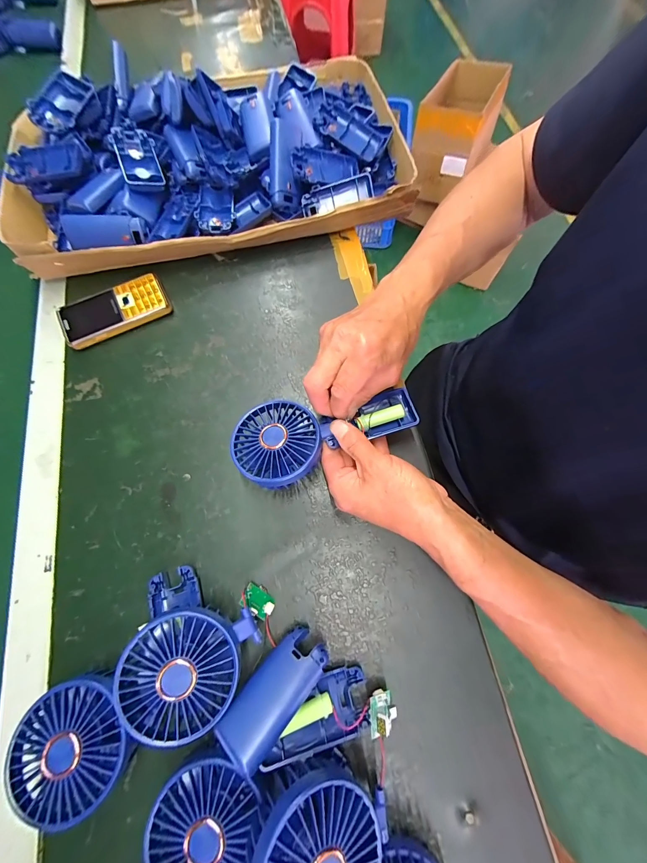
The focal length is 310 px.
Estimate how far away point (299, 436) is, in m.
0.299
